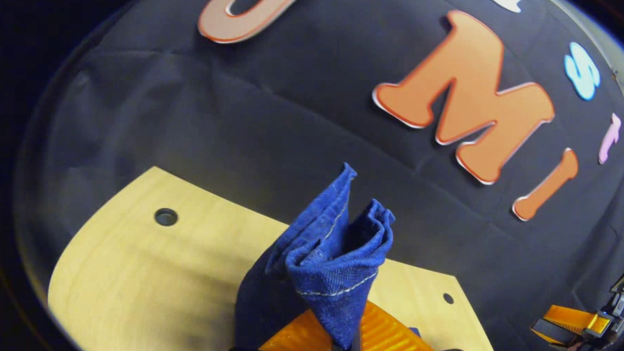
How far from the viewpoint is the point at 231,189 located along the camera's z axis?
561mm

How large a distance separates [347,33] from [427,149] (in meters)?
0.299

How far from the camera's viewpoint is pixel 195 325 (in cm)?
24.5

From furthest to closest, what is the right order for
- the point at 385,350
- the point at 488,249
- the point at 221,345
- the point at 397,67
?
the point at 488,249
the point at 397,67
the point at 221,345
the point at 385,350

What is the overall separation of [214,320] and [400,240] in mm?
545

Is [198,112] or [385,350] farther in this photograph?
[198,112]

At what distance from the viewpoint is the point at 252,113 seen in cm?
42.7

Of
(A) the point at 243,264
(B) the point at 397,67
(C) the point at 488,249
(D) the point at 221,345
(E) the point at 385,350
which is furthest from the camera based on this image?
(C) the point at 488,249

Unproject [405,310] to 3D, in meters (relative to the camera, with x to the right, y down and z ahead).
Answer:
(0.247, 0.420, 0.467)

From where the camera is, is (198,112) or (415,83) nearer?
(415,83)

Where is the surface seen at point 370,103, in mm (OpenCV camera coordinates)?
(99, -150, 371)

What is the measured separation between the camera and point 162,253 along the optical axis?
34.7 cm

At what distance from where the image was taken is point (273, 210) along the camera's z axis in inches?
23.01

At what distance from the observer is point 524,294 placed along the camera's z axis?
20.01 inches

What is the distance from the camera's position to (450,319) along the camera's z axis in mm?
467

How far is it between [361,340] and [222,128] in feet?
1.614

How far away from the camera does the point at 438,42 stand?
27.4 centimetres

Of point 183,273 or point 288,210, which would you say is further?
point 288,210

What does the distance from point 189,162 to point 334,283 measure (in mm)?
582

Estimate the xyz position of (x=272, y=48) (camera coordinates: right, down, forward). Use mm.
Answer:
(-82, -263, 341)

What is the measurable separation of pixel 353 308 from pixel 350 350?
0.023 meters

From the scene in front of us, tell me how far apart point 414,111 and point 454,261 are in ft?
2.120

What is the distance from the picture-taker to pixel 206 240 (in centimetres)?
44.2
